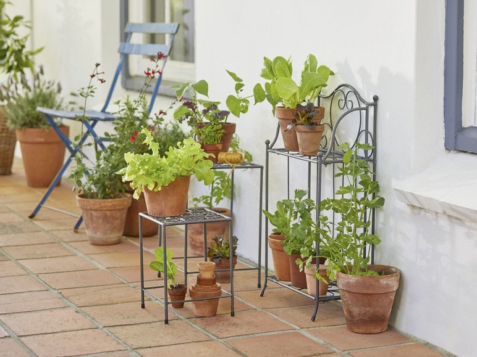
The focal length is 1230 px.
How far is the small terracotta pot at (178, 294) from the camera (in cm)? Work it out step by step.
Edges: (177, 283), (177, 308)
Real size ≈ 11.0 cm
Size in the image = 308 - 283 = 25 px
Depth = focal length · real size / size in the image = 1230 · 11.0 / 25 = 541.2 cm
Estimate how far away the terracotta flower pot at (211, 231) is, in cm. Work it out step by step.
Edges: (189, 246), (230, 211)
Real size ≈ 30.2 cm
Size in the image = √((230 - 189)² + (246 - 211)²) = 54 px
Depth = focal length · real size / size in the image = 1230 · 30.2 / 54 = 687.9 cm
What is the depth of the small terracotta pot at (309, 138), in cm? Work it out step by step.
Edges: (308, 126), (308, 156)
Real size ≈ 13.2 cm
Size in the image = 156 - 126 = 30 px
Depth = focal length · real size / size in the image = 1230 · 13.2 / 30 = 541.2 cm
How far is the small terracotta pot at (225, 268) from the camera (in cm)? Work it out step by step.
Edges: (225, 258), (225, 283)
Real size ≈ 12.5 cm
Size in the image = 283 - 258 = 25 px
Depth = focal length · real size / size in the image = 1230 · 12.5 / 25 = 615.0 cm
